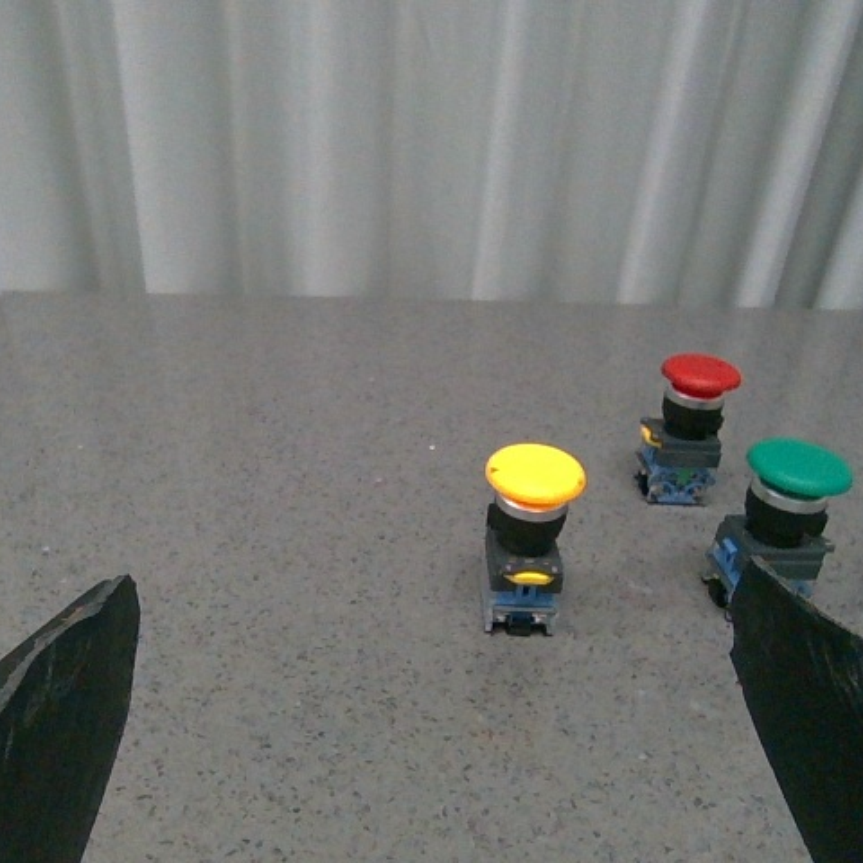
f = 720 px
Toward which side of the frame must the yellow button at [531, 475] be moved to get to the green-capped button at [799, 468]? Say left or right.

right

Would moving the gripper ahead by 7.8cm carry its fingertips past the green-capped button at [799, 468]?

no

